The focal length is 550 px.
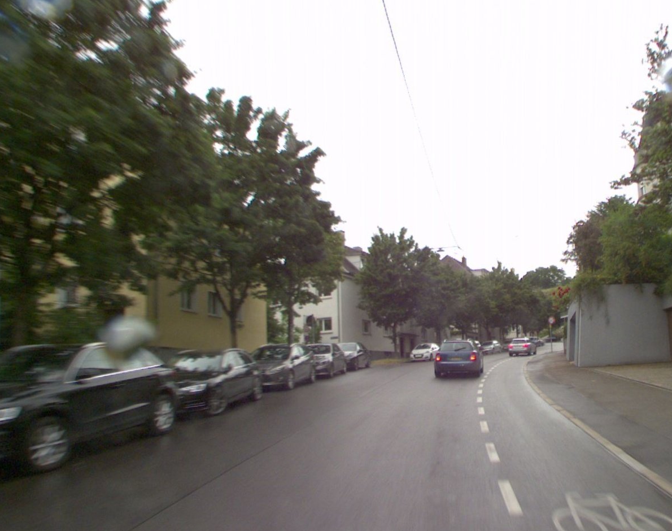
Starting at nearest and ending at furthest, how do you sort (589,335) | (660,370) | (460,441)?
1. (460,441)
2. (660,370)
3. (589,335)

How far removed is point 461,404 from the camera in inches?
450

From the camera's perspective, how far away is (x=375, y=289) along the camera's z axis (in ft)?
137

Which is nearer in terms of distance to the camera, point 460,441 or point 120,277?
point 460,441

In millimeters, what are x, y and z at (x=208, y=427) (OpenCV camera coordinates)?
(-2217, 2901, 10012)

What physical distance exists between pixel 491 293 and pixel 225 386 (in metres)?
57.0

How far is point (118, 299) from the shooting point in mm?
13559

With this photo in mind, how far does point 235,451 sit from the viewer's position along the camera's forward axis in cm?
734

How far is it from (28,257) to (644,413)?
11.5 meters

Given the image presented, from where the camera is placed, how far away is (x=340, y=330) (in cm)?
4396

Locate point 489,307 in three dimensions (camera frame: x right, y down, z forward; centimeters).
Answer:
(1701, 451, 5837)

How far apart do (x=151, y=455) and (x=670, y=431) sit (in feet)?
23.6

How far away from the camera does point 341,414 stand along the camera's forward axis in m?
10.6

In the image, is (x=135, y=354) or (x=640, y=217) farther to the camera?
(x=640, y=217)

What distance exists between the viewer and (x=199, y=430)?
9859mm

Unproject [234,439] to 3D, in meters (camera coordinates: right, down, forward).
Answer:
(-1.49, 2.63, 8.42)

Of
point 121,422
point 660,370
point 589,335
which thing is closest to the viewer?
point 121,422

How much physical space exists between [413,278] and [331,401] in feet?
99.4

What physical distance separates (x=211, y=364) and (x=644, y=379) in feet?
38.7

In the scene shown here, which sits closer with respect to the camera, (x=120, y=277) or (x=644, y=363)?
(x=120, y=277)

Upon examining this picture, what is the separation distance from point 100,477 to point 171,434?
306cm

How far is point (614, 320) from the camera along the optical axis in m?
21.3

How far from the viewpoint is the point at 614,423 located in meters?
7.78
